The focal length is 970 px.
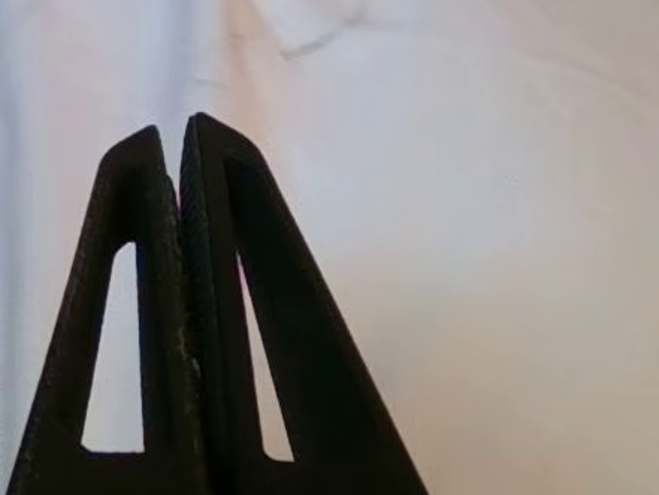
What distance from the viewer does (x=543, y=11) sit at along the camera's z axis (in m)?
0.303

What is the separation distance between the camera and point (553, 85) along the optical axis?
0.947 feet

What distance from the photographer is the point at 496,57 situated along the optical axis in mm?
279

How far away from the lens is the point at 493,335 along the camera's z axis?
25.0 centimetres

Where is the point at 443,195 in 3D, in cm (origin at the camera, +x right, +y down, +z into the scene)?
(2.6, -1.3, 25.3)

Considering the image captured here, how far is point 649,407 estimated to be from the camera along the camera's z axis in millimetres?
272

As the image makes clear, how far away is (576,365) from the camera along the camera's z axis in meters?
0.261

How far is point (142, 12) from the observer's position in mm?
238

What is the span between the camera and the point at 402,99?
0.256 metres

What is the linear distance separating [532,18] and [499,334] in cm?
10.0

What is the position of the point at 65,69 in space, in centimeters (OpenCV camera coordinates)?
(-6.5, -4.4, 23.2)

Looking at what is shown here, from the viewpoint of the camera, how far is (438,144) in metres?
0.256

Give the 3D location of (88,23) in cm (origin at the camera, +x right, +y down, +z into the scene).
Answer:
(-6.0, -5.6, 23.6)
